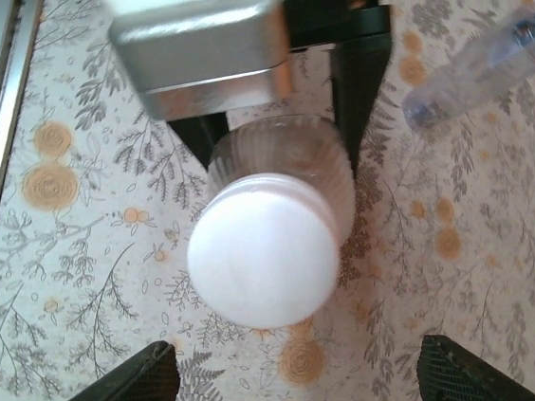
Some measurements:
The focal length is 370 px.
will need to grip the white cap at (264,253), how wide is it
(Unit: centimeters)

3.7 cm

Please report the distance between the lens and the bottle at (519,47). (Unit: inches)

11.8 in

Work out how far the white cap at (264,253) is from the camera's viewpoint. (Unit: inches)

3.5 in

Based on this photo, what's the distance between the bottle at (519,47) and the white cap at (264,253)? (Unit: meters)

0.325 m

